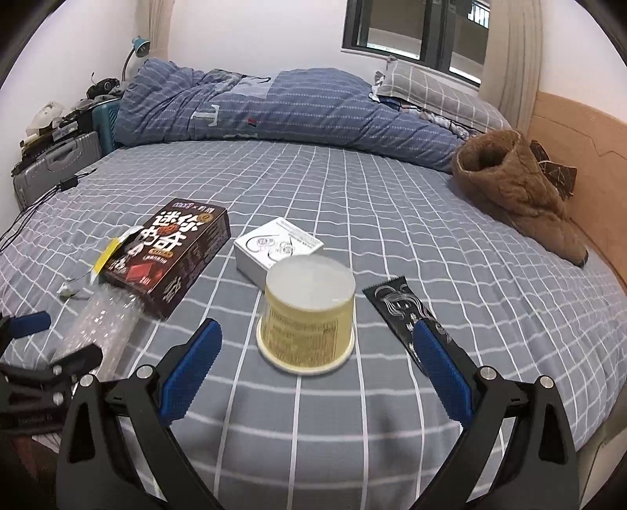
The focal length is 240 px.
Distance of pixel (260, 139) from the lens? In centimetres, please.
It's 81 cm away.

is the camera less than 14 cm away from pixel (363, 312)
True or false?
False.

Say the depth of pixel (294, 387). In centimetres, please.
About 16 cm from the camera.

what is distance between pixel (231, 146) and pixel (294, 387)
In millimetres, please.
Estimated: 801 mm.

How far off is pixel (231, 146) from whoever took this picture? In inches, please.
Around 29 in.

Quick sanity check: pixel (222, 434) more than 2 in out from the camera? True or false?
True.

